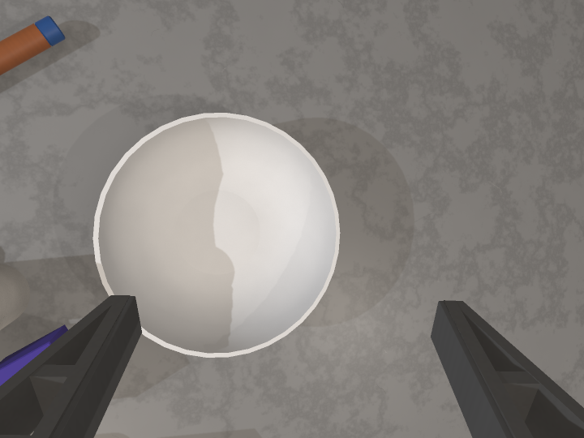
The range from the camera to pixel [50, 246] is 29.4 cm.
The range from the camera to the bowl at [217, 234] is 32.3 cm.
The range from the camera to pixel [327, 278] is 30.1 cm.
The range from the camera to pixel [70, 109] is 29.6 cm.
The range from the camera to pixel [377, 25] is 36.4 cm.
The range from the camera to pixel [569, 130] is 42.8 cm.
